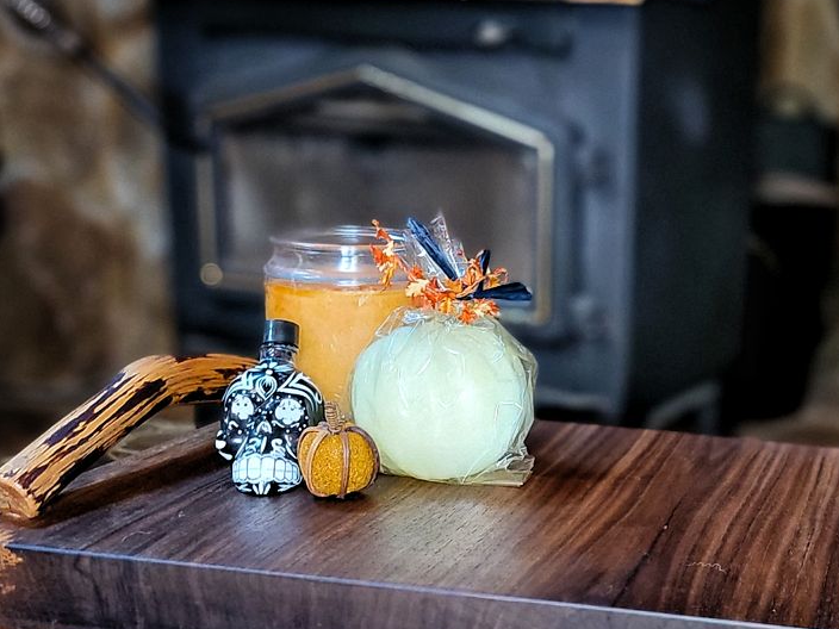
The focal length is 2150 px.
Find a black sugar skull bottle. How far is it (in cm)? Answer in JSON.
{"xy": [268, 416], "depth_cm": 112.7}
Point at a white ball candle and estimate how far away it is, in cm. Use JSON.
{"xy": [443, 397], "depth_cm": 111.7}
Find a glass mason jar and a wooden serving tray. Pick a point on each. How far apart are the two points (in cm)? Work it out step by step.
Glass mason jar: at (331, 299), depth ≈ 118.8 cm
Wooden serving tray: at (602, 589), depth ≈ 100.7 cm
Gap across the image ≈ 21.2 cm
Depth gap = 118.8 - 100.7 = 18.1 cm
Distance = sqrt(gap across the image^2 + depth gap^2) = sqrt(21.2^2 + 18.1^2) = 27.9 cm
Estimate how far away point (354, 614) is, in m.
1.02
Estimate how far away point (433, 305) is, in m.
1.13
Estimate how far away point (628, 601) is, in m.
1.00
